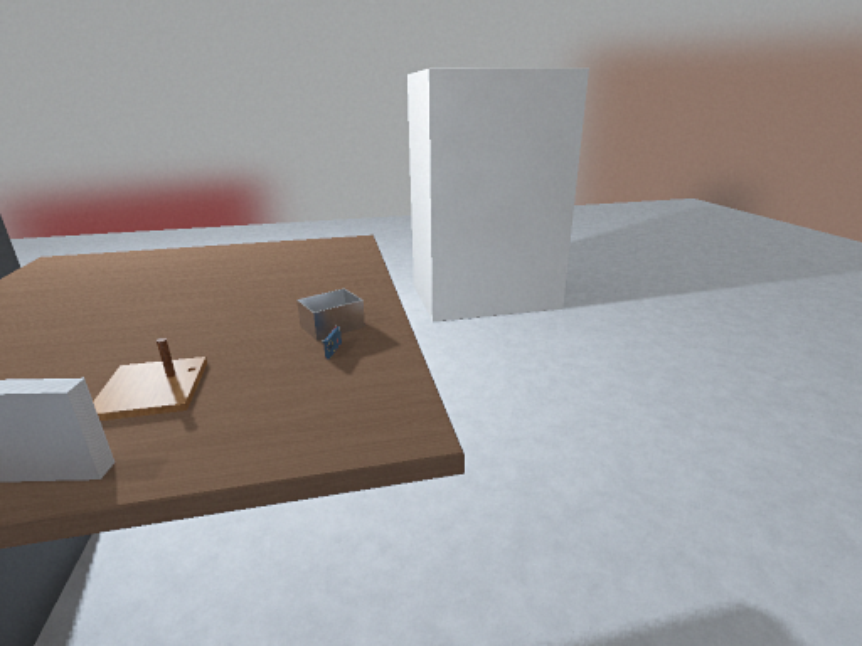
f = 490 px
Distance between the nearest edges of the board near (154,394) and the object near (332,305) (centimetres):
15.4 centimetres
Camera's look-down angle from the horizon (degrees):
25 degrees
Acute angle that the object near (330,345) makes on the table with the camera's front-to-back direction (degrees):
10 degrees
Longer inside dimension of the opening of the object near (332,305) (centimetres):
8.1 centimetres
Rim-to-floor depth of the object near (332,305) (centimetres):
4.6 centimetres
